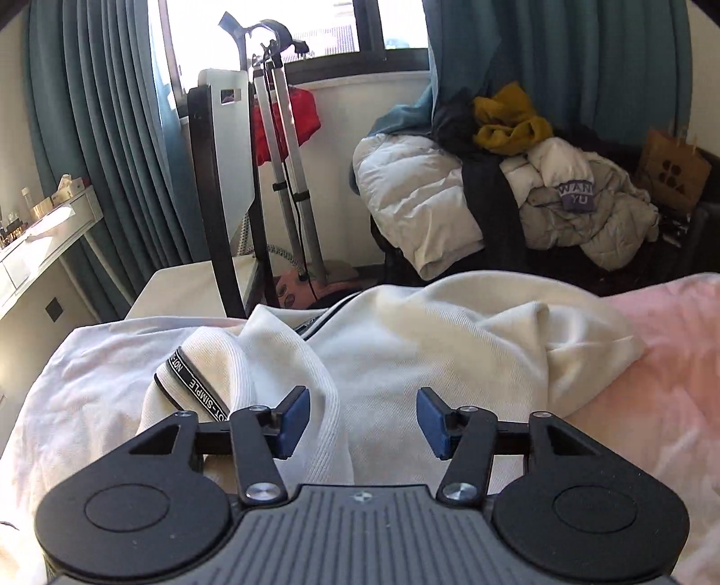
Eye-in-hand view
What is the distance between the camera and point (302, 279) (inches)? Format: JSON
Answer:
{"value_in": 44.0}
How far is point (371, 200) from where the picture was taken (inches)? Format: JSON
Answer:
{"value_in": 29.2}
Now find how far point (180, 236) is from point (399, 155). Measure in inches. Format: JSON
Answer:
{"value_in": 38.7}
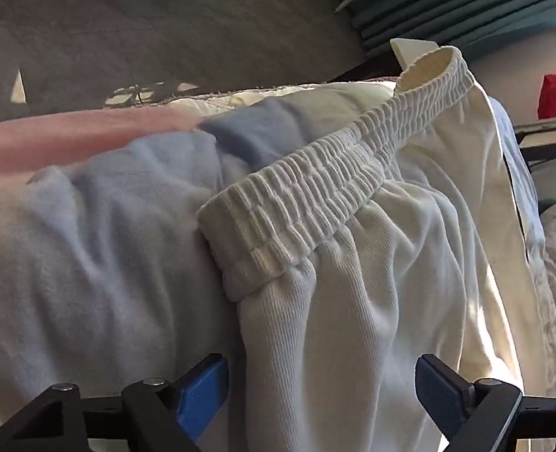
What is the distance between the camera and point (93, 23) (inches)? Format: JSON
Answer:
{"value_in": 36.3}
How far is point (93, 29) from where the picture was taken (inches)? Format: JSON
Answer:
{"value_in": 36.2}
Now find how far point (179, 4) is from point (108, 101). Measure in inches. Format: JSON
Answer:
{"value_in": 17.6}
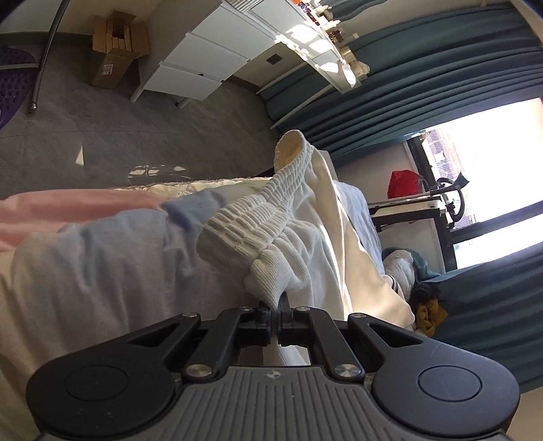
What is the distance between the camera and point (467, 312) (inches)? Format: JSON
Answer:
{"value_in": 53.9}
How far is point (446, 276) from where the picture was taken (inches)? Format: JSON
Answer:
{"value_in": 54.0}
Now find how far point (396, 320) is from point (467, 312). Measure in inches. Format: JSON
Answer:
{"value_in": 58.6}
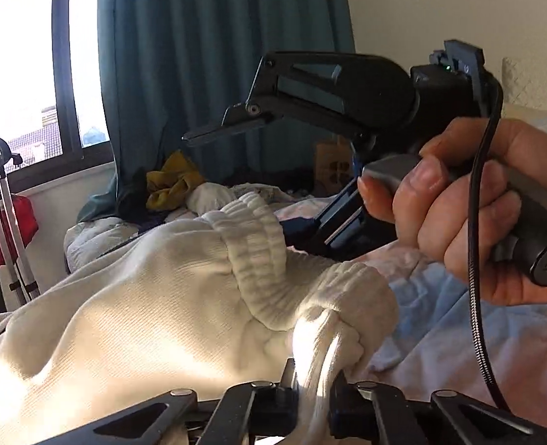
What is the distance between the camera and point (430, 39) (inches)? Format: JSON
Answer:
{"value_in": 57.6}
How far is point (309, 172) from where the picture was taken (inches)? Format: JSON
Answer:
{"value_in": 70.9}
Now find how far point (430, 39) is from point (25, 96). Measure in inches. Format: JSON
Answer:
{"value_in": 75.0}
